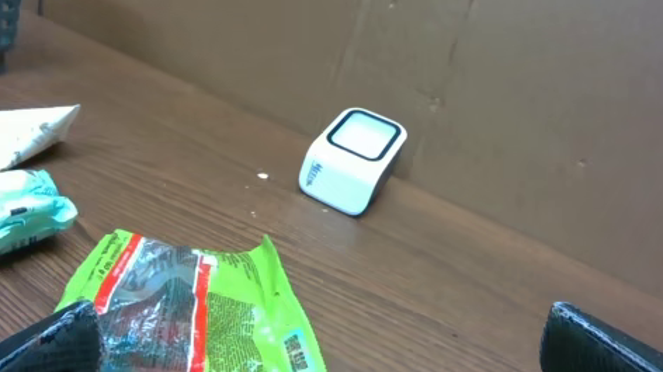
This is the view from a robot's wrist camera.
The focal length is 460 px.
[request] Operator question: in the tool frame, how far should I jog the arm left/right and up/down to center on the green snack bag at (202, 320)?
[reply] 7.5 centimeters to the left, 14.3 centimeters down
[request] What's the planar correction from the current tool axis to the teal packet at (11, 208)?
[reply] 21.3 centimeters to the left, 8.9 centimeters down
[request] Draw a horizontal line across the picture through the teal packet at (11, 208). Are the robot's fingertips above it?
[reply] no
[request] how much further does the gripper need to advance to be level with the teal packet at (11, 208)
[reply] 19.6 centimeters
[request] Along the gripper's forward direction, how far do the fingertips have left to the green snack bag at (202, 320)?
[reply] 14.9 centimeters
